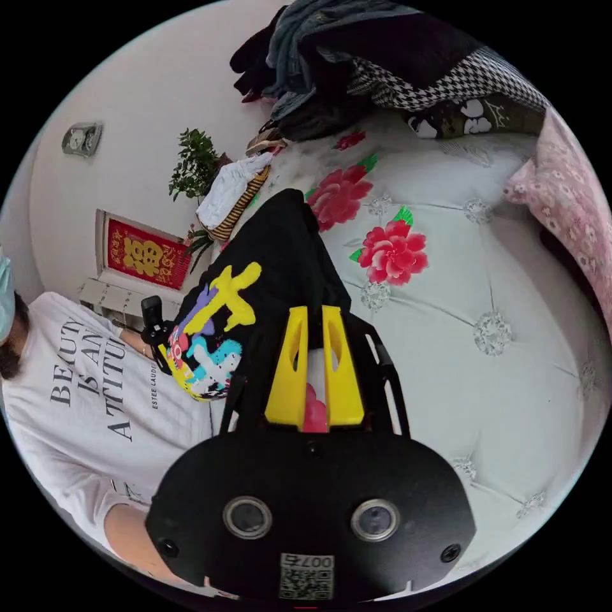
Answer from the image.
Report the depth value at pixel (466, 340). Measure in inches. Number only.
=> 4
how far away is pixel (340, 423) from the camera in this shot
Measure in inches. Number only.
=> 2
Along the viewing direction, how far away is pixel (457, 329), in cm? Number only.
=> 12
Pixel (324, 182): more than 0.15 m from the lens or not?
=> yes
